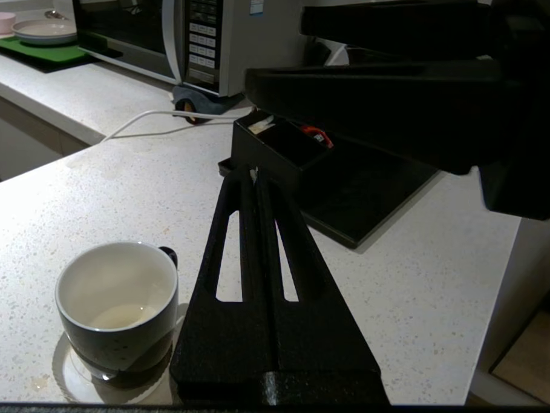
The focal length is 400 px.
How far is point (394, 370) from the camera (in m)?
0.353
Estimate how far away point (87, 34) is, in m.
0.963
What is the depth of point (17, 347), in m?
0.355
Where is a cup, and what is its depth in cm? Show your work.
Position in the image: (117, 283)
Edge pixels: (116, 242), (116, 379)
Apparent size = 379 − 242 = 137 px
Physical size ≈ 10.7 cm
Depth = focal length × physical size / apparent size = 400 × 10.7 / 137 = 31.2 cm
